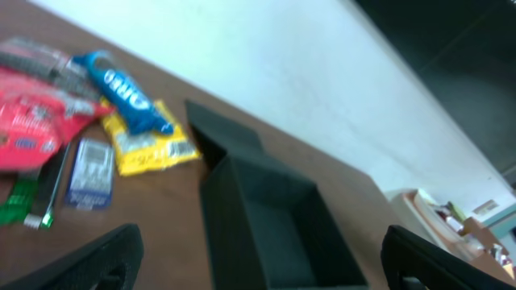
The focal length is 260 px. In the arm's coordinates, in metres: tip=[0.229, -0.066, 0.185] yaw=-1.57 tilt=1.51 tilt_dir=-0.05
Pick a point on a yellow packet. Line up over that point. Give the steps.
Yellow packet: pixel (147, 151)
Where the gripper would land: below the picture
Gap right in the picture ≈ -0.051 m
Gap up in the picture ≈ 0.215 m
Picture right, in the arm's axes = (cos(yaw), sin(yaw)) = (cos(-1.57), sin(-1.57)) = (0.001, -1.000)
Picture up, in the arm's axes = (-sin(yaw), cos(yaw)) = (1.000, 0.001)
Move = gap right · picture right + gap up · picture up = -0.051 · (0.001, -1.000) + 0.215 · (1.000, 0.001) = (0.215, 0.051) m
Goal = tip + move = (0.229, -0.066) + (0.215, 0.051) = (0.444, -0.015) m
Length of the move = √(0.215² + 0.051²) = 0.221 m
Lined up already (within 0.02 m)? 0.221 ≥ 0.02, so no
